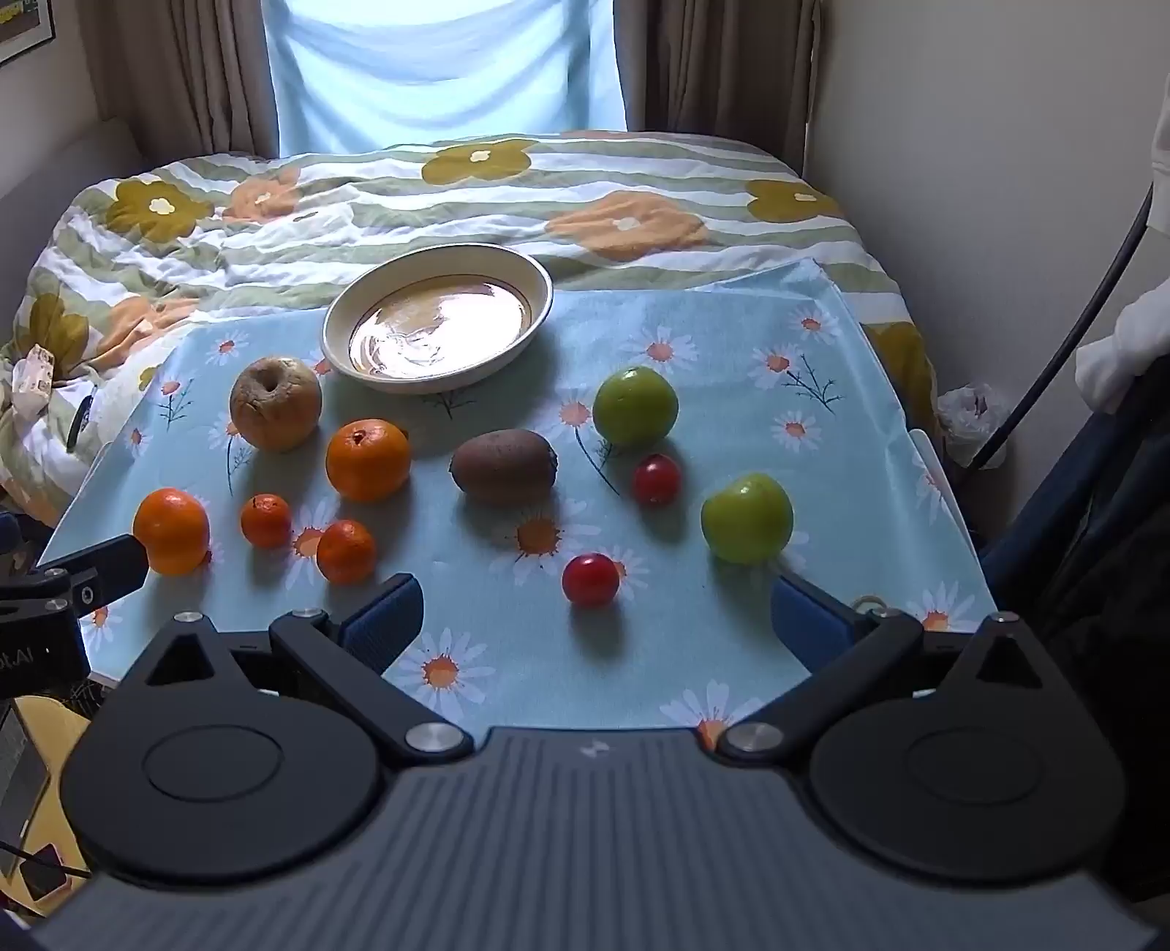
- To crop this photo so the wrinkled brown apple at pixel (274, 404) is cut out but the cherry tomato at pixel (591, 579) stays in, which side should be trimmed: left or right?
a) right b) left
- b
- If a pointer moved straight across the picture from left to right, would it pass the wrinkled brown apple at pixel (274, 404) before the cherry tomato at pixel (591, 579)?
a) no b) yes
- b
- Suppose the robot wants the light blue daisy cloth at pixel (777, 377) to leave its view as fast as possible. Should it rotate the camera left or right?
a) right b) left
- b
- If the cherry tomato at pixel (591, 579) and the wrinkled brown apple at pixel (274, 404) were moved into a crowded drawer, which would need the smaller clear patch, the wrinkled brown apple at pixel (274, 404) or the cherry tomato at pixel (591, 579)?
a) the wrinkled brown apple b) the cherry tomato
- b
